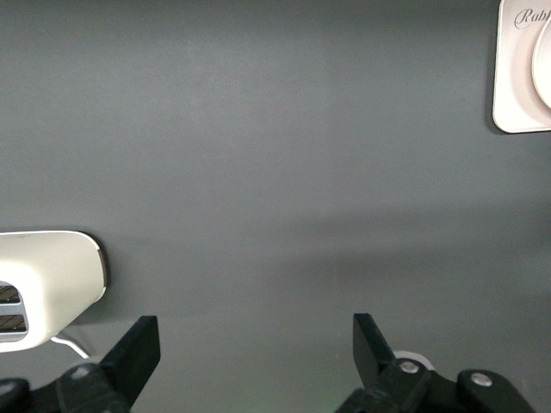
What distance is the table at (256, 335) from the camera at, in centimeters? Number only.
61.8
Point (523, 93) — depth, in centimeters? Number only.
52.8
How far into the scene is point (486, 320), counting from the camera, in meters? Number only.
0.612
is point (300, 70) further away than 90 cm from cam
No
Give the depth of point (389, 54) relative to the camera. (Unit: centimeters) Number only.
51.8
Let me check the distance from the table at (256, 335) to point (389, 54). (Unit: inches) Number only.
21.0
